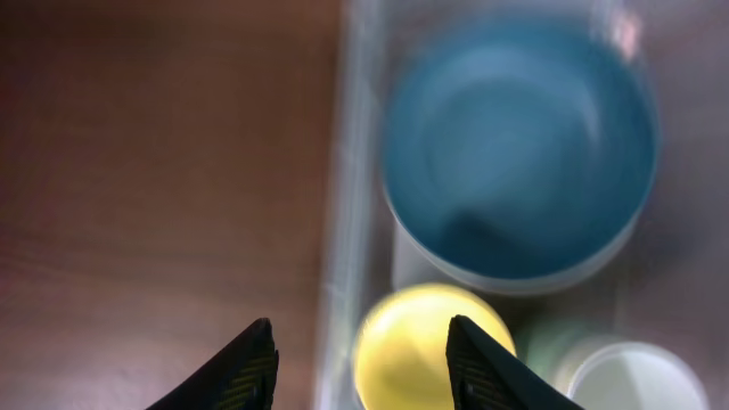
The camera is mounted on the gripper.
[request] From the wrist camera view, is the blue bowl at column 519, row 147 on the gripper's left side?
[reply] Nope
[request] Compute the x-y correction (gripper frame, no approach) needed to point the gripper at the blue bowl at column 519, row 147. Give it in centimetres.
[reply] Shift 13.8 cm right and 2.5 cm down.
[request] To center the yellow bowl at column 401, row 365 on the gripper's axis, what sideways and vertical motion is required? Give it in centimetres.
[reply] Go 3.0 cm right and 17.4 cm down.
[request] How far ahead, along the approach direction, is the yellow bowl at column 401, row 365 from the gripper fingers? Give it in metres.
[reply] Around 0.141 m to go.
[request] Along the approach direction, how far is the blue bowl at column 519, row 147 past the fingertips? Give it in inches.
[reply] About 9.7 in, forward only.
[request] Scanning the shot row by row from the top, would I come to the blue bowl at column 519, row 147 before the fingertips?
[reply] Yep.
